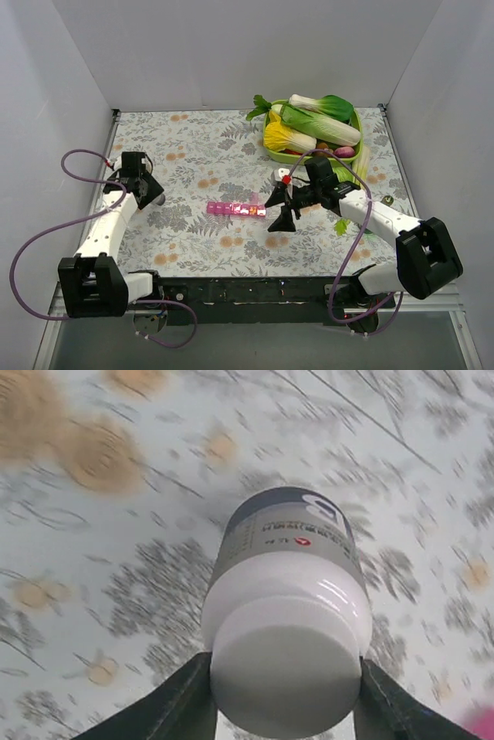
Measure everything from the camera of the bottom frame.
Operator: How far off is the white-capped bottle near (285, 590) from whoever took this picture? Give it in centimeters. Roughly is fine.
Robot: Looks like 13 cm.
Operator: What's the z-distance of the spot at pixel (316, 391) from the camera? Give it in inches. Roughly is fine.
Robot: Close to 9 in.
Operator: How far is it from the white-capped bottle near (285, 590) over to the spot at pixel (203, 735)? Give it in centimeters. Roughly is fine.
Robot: 4 cm or so.
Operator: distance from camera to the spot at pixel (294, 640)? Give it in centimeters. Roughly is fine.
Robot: Its depth is about 12 cm.
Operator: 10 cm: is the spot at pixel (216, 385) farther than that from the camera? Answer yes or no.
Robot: Yes.
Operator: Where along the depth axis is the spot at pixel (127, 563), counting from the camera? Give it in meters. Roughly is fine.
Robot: 0.23 m or so.
